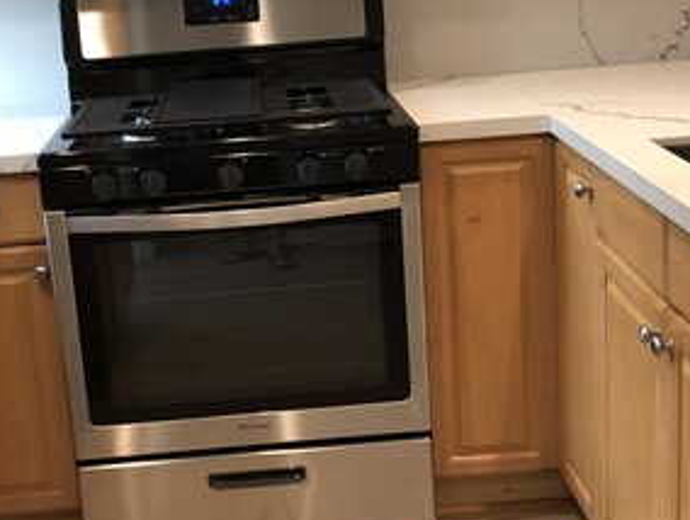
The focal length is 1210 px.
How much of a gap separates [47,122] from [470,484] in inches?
49.3

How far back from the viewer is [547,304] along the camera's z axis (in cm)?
258

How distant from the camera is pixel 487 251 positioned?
2.53m

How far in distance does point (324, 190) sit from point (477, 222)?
33 cm

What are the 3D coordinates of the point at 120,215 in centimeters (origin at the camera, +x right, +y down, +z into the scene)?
(-44, -9, 237)

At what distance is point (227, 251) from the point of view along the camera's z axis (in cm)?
242

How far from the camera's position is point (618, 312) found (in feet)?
7.01

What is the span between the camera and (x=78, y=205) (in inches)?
93.4

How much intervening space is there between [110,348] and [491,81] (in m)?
1.10

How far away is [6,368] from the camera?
2503 mm

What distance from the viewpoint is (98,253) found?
7.90 feet

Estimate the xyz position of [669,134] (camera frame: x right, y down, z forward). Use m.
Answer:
(0.56, -0.22, 2.10)

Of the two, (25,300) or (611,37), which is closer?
(25,300)

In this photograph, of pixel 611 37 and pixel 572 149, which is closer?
pixel 572 149

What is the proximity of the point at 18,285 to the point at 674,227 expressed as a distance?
4.38 feet

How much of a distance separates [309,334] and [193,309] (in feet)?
0.81

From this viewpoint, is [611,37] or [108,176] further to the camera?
[611,37]

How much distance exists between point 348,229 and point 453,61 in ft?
2.37

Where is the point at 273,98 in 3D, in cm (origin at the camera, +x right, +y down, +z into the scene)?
(-16, -36, 265)

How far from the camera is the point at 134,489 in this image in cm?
255

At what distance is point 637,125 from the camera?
2.22 meters
